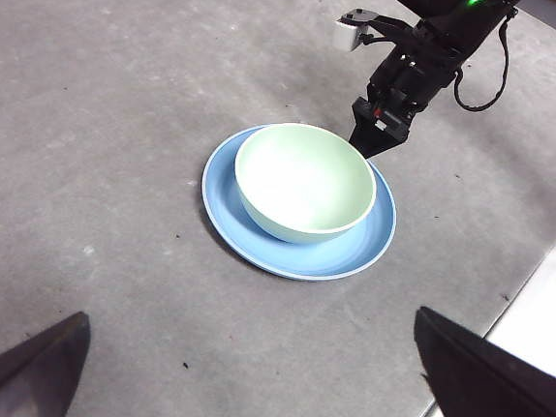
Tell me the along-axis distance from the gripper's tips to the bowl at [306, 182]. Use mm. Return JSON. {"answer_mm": 365}
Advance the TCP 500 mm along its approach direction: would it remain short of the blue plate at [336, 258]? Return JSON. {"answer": false}
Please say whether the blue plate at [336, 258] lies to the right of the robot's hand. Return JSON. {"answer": true}
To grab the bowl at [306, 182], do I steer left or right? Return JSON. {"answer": "right"}
